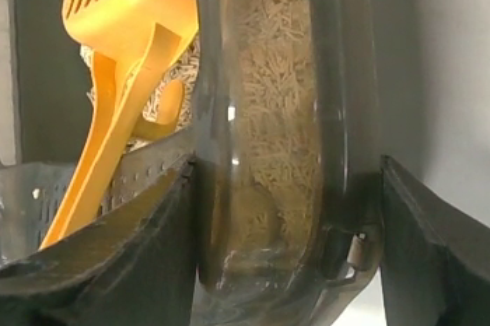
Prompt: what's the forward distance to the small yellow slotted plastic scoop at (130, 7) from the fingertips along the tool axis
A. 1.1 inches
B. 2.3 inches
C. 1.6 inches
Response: B.

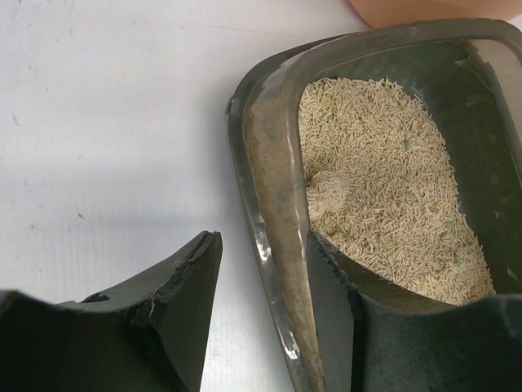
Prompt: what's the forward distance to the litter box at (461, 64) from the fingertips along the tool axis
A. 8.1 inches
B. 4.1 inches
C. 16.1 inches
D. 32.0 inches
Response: A.

